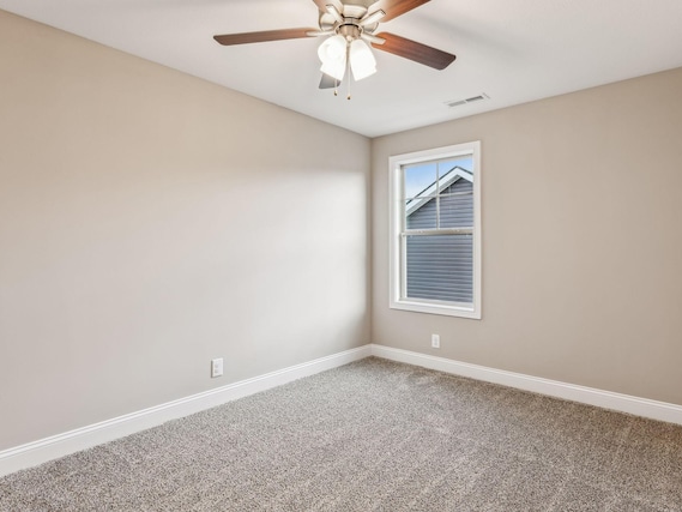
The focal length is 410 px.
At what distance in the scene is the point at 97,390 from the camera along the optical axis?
2605mm

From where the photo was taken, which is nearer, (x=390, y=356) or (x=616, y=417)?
(x=616, y=417)

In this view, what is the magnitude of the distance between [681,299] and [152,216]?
3.69 m

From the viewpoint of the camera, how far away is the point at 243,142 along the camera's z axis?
134 inches

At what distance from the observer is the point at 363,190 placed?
4.54 meters

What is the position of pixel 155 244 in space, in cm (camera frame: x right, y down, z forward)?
(-128, -8, 287)

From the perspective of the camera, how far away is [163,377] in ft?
9.56

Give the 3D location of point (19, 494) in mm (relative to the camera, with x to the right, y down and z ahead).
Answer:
(-1585, 1179, 2070)

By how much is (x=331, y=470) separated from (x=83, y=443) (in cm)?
153

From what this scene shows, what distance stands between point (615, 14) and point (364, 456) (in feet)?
9.27

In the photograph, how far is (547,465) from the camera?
2.26m

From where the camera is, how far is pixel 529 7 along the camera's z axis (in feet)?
6.96

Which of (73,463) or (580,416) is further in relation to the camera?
(580,416)

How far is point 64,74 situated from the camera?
247 centimetres

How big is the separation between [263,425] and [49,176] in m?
2.04

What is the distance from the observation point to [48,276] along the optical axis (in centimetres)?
242

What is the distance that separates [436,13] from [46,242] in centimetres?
254

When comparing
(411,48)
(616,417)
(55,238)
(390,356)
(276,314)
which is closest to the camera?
(411,48)

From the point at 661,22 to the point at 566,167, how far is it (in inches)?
47.0

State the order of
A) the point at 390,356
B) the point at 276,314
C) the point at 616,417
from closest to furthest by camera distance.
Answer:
the point at 616,417 < the point at 276,314 < the point at 390,356

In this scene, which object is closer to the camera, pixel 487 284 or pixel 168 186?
pixel 168 186

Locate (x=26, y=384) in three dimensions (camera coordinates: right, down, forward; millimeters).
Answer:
(-1754, 718, 2342)

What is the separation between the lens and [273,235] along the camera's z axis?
3620mm
